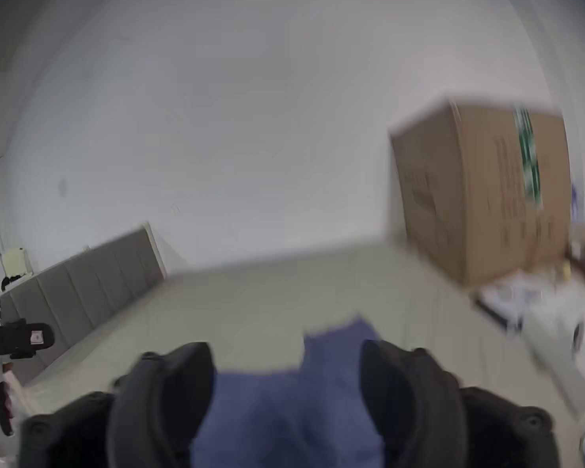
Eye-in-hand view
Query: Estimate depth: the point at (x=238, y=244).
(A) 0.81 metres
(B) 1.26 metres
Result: (B)
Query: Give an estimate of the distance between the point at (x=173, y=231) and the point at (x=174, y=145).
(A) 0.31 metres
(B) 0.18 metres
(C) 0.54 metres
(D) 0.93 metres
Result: (C)
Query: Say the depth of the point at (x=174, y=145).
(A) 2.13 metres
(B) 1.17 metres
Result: (B)
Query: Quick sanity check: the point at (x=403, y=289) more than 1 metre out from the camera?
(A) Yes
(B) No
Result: (B)
